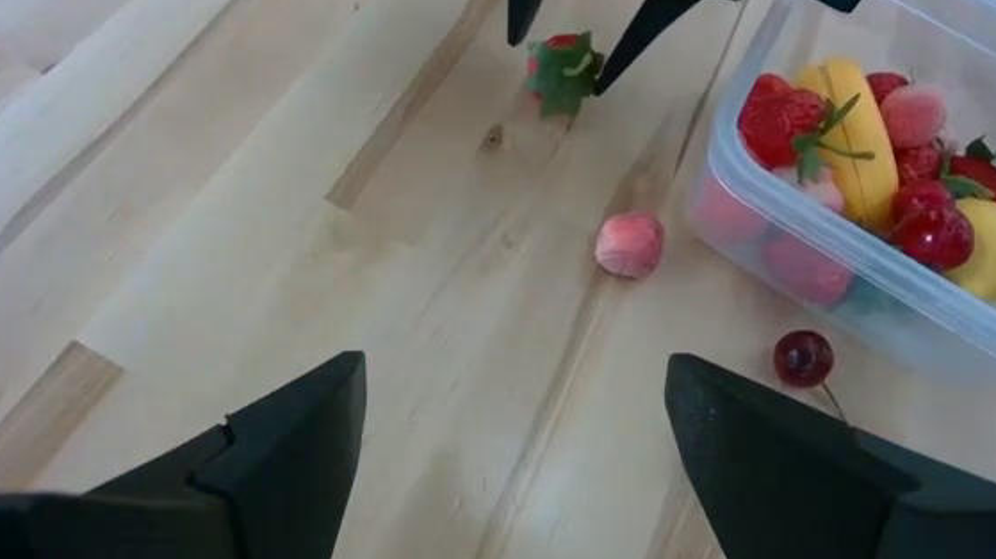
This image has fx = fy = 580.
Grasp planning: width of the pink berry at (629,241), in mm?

Something like 27 millimeters.

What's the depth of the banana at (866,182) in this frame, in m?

I'd say 0.248 meters.

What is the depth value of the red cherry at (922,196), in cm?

23.6 centimeters or so.

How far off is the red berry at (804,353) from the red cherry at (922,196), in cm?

They're about 8.3 centimeters apart.

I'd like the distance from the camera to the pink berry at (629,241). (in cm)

It's 23.5 centimeters away.

